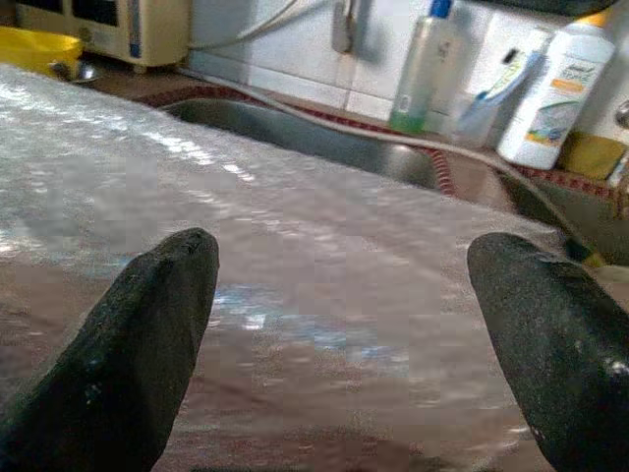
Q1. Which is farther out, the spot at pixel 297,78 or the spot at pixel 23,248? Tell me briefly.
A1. The spot at pixel 297,78 is deeper.

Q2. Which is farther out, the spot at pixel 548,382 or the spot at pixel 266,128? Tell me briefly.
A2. The spot at pixel 266,128 is deeper.

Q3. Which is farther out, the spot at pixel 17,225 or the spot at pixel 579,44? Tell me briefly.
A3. The spot at pixel 579,44 is deeper.

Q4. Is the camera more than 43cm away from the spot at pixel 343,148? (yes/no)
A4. Yes.

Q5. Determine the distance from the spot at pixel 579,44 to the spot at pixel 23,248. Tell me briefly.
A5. Estimated: 67.4cm.

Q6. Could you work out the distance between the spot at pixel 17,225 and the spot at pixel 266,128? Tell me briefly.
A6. roughly 49.0cm

